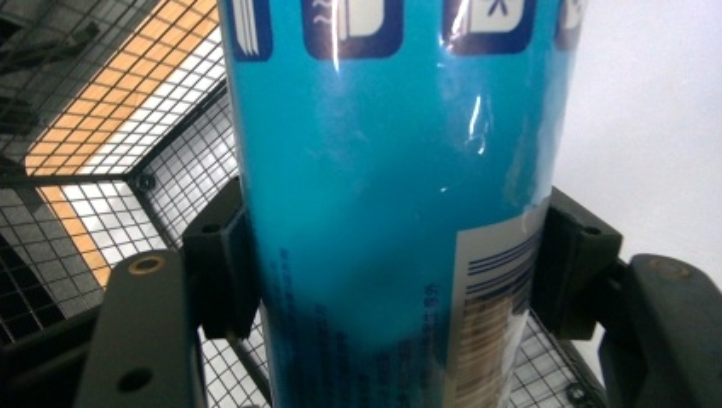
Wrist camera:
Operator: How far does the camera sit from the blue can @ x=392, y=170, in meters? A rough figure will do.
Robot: 0.06
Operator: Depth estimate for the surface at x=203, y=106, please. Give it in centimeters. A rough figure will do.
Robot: 27
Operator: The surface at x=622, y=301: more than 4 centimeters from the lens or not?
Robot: Yes.
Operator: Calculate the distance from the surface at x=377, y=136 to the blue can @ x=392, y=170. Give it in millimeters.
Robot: 6
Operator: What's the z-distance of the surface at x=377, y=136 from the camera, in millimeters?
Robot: 56
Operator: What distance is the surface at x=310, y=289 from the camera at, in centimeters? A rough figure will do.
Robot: 7
